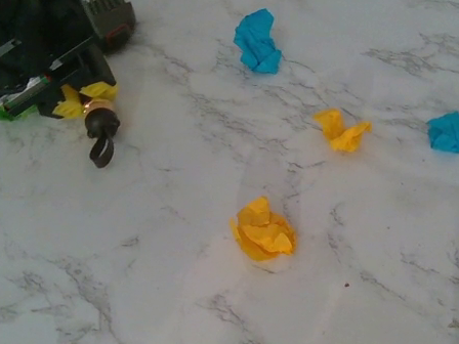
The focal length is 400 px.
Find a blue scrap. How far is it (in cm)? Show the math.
Pixel: (260, 55)
Edge pixels: (250, 15), (263, 73)
Size in pixels = √((263 - 250)² + (73 - 15)²) = 59 px
True size ≈ 5.6 cm
Distance from the camera = focal length · true size / size in pixels = 400 · 5.6 / 59 = 38.0 cm
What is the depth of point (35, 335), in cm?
27.6
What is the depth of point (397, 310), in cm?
24.0
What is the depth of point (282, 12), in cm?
43.2
